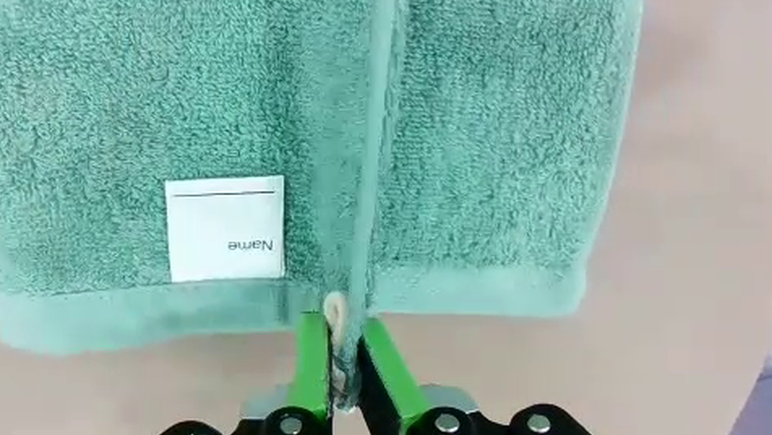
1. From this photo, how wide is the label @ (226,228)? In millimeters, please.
roughly 32mm
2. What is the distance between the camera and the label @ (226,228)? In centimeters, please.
roughly 16.1cm
